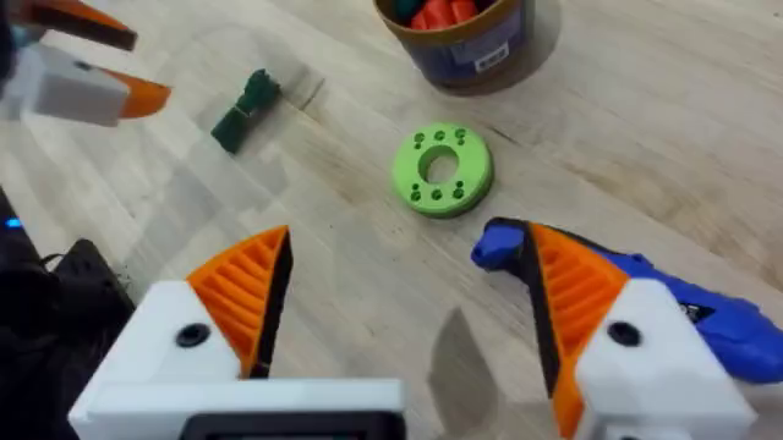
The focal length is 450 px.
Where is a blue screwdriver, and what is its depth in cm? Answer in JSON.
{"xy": [743, 335], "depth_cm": 26.1}
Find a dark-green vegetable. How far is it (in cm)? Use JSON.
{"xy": [246, 108], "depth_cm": 50.8}
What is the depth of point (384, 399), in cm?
9.5
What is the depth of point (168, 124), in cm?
57.9
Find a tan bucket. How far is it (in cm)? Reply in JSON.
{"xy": [471, 43], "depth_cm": 35.8}
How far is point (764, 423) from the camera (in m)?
0.28
